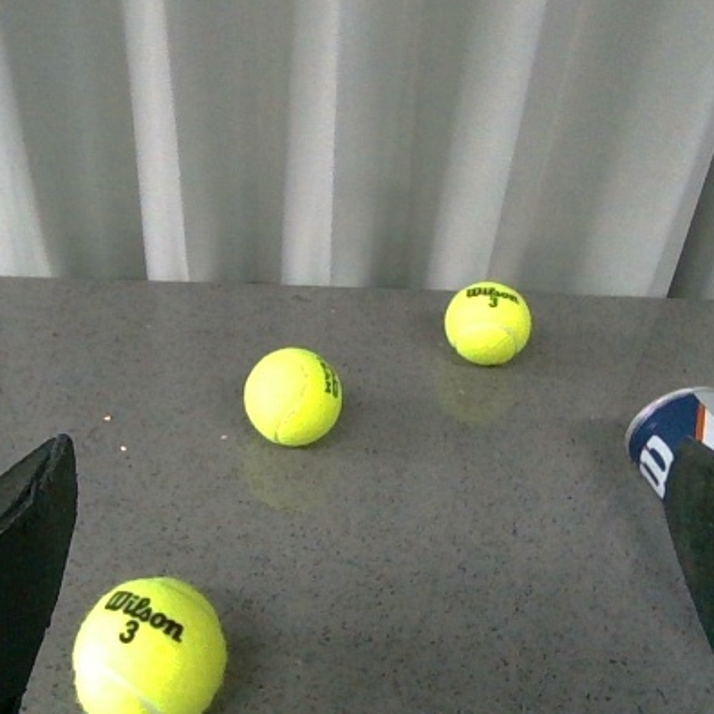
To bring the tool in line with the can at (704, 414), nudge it right.
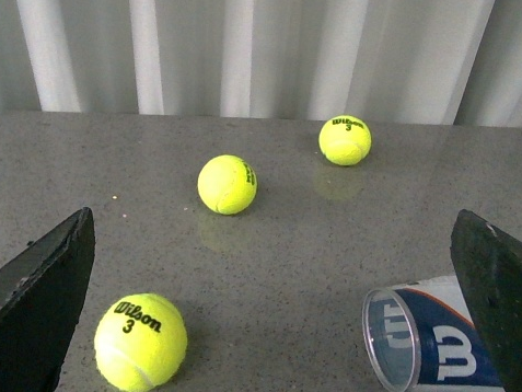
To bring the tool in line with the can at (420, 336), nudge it right.
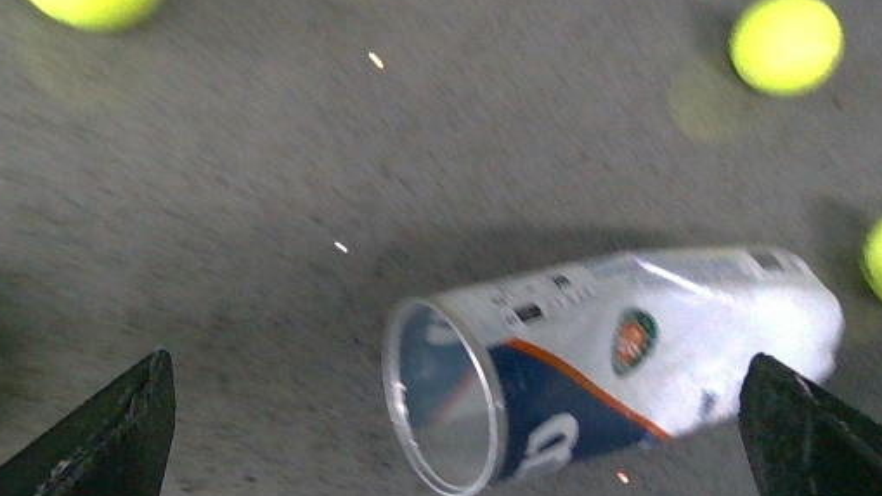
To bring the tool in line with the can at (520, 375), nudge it right.
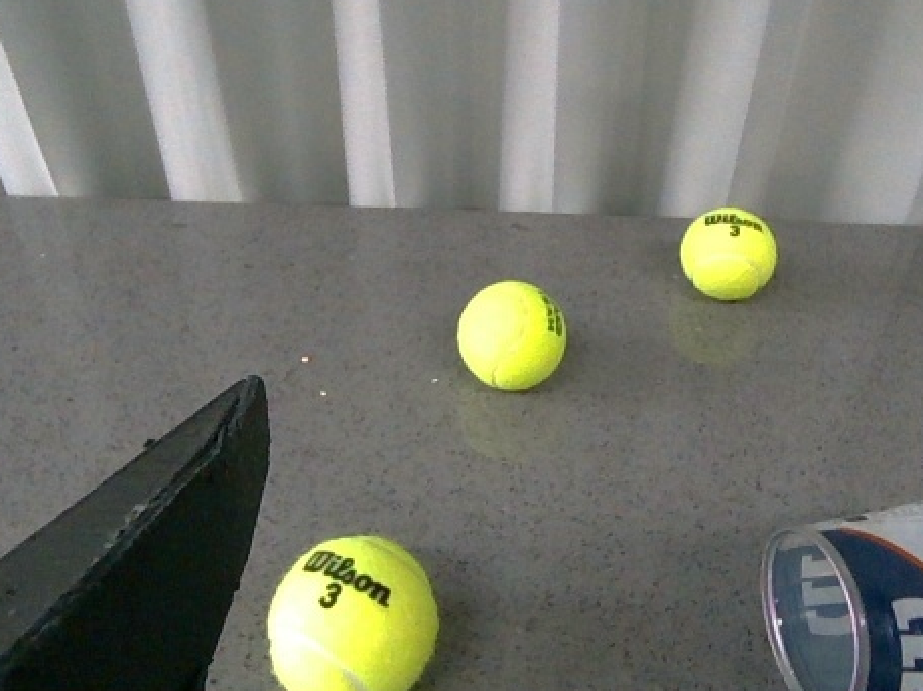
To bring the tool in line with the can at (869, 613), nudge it right.
